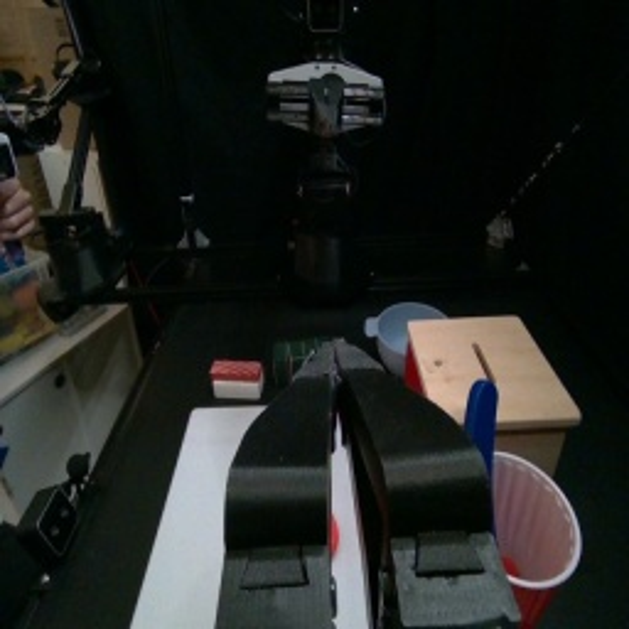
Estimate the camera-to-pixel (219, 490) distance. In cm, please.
About 47.0 centimetres

